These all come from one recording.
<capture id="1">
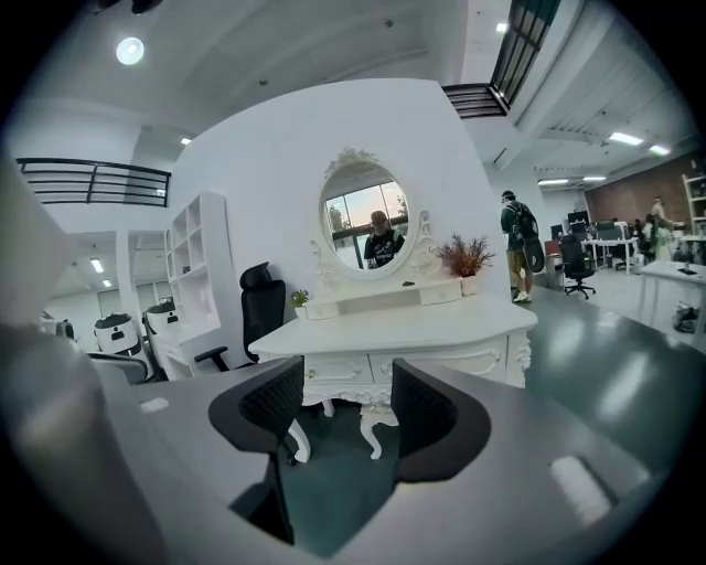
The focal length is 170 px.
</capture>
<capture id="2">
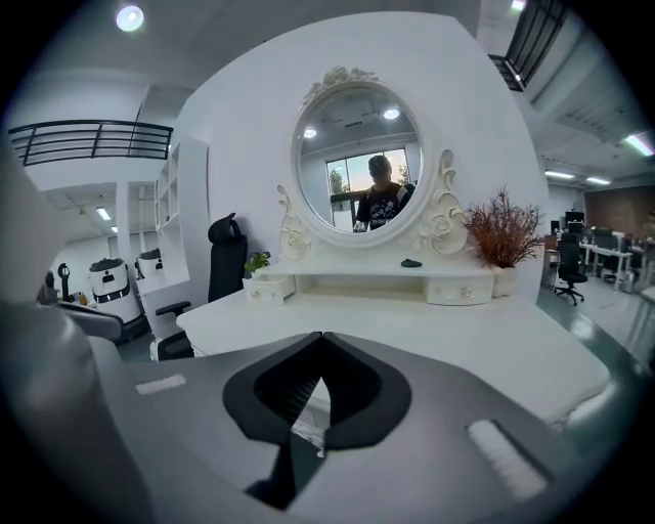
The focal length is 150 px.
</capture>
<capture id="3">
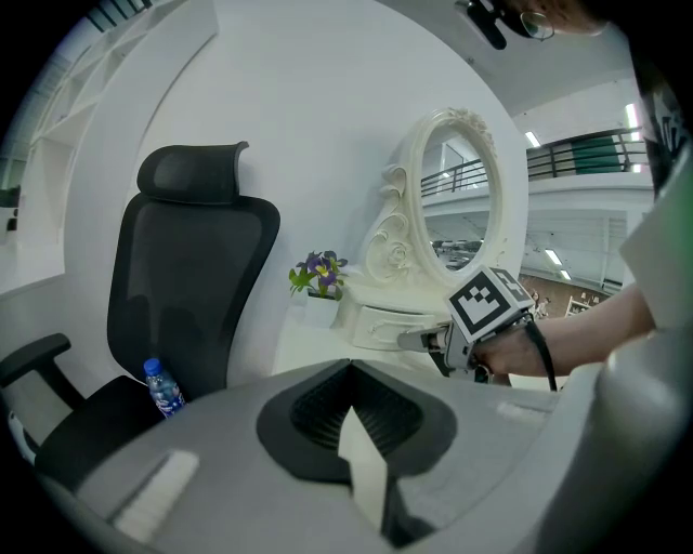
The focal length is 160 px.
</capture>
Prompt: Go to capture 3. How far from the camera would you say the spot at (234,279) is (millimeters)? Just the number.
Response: 289

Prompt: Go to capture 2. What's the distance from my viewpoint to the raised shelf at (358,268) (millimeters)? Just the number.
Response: 426

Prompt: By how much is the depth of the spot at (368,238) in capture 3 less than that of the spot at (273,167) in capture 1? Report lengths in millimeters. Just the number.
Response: 621

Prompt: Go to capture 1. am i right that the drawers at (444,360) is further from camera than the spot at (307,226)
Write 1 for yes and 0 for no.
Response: 0

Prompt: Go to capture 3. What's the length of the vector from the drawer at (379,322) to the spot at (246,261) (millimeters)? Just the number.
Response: 293

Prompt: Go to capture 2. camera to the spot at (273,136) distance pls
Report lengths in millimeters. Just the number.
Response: 639

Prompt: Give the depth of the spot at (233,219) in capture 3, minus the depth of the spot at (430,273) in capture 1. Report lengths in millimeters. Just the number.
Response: -434

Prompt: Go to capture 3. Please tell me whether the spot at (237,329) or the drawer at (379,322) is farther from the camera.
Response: spot at (237,329)

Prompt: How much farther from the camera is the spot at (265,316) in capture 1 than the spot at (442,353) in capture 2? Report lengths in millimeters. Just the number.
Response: 831

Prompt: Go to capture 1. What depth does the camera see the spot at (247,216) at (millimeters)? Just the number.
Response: 1166

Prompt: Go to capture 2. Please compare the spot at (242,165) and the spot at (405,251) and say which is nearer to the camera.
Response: spot at (405,251)

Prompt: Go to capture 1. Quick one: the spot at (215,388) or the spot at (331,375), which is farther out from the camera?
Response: spot at (331,375)

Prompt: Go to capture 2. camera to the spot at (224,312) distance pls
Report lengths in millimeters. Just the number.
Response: 407

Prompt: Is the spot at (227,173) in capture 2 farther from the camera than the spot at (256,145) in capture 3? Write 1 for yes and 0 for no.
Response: 1

